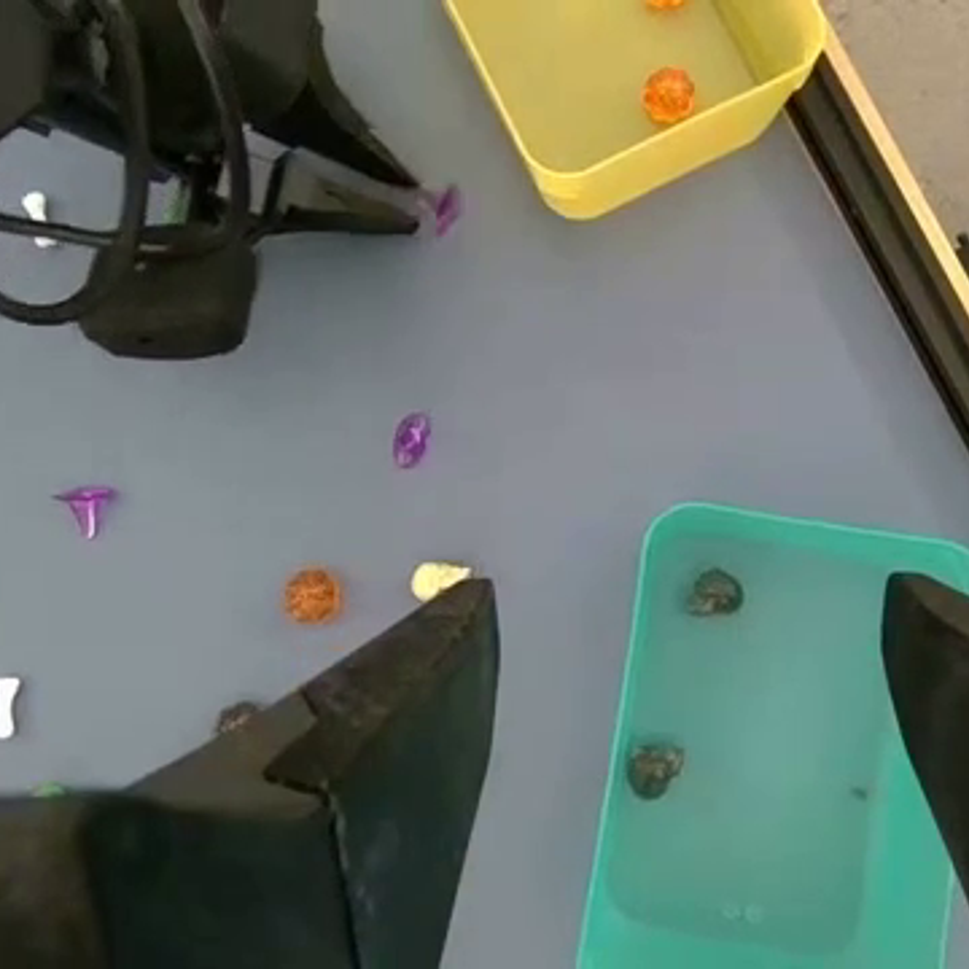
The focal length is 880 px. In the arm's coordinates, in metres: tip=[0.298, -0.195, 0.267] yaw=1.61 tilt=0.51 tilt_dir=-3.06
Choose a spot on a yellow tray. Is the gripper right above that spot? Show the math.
Yellow tray: pixel (569, 55)
Spot straight below the gripper: (645, 621)
Gap right in the image ≈ -0.033 m
Gap up in the image ≈ 0.254 m
Image right, in the arm's axes = (cos(yaw), sin(yaw)) = (cos(1.61), sin(1.61)) = (-0.039, 0.999)
Image up, in the arm's axes = (-sin(yaw), cos(yaw)) = (-0.999, -0.039)
Move = gap right × image right + gap up × image up = -0.033 × (-0.039, 0.999) + 0.254 × (-0.999, -0.039) = (-0.252, -0.043) m
Goal = tip + move = (0.298, -0.195) + (-0.252, -0.043) = (0.046, -0.238) m
Length of the move = √((-0.252)² + (-0.043)²) = 0.256 m
Lined up (within 0.02 m)? 0.256 ≥ 0.02, so no
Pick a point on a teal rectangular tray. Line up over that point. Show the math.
Teal rectangular tray: pixel (773, 870)
Spot straight below the gripper: (645, 621)
Gap right in the image ≈ 0.054 m
Gap up in the image ≈ -0.103 m
Image right, in the arm's axes = (cos(yaw), sin(yaw)) = (cos(1.61), sin(1.61)) = (-0.039, 0.999)
Image up, in the arm's axes = (-sin(yaw), cos(yaw)) = (-0.999, -0.039)
Move = gap right × image right + gap up × image up = 0.054 × (-0.039, 0.999) + (-0.103) × (-0.999, -0.039) = (0.101, 0.058) m
Goal = tip + move = (0.298, -0.195) + (0.101, 0.058) = (0.399, -0.137) m
Length of the move = √(0.101² + 0.058²) = 0.116 m
Lined up before the move (within 0.02 m)? 0.116 ≥ 0.02, so no
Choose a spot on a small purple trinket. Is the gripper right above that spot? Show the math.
Small purple trinket: pixel (84, 499)
Spot straight below the gripper: (645, 621)
Gap right in the image ≈ -0.245 m
Gap up in the image ≈ 0.052 m
Image right, in the arm's axes = (cos(yaw), sin(yaw)) = (cos(1.61), sin(1.61)) = (-0.039, 0.999)
Image up, in the arm's axes = (-sin(yaw), cos(yaw)) = (-0.999, -0.039)
Move = gap right × image right + gap up × image up = -0.245 × (-0.039, 0.999) + 0.052 × (-0.999, -0.039) = (-0.042, -0.247) m
Goal = tip + move = (0.298, -0.195) + (-0.042, -0.247) = (0.256, -0.442) m
Length of the move = √((-0.042)² + (-0.247)²) = 0.251 m
Lined up (within 0.02 m)? 0.251 ≥ 0.02, so no
